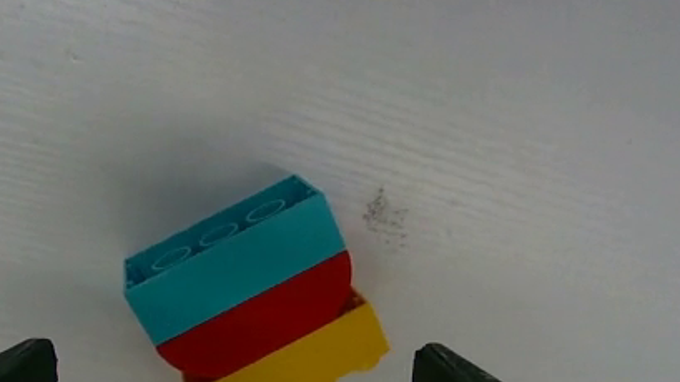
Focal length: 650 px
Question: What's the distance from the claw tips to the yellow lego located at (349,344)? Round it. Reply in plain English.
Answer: Straight-line range from the fingertips to the yellow lego located at (349,344): 6 centimeters.

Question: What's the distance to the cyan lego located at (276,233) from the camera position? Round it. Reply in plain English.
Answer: The camera's distance to the cyan lego located at (276,233) comes out to 18 centimeters.

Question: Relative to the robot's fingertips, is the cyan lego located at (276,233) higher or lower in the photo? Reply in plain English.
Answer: In the photo, the cyan lego located at (276,233) appears higher than the robot's fingertips.

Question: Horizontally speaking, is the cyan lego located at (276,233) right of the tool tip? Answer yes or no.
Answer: yes

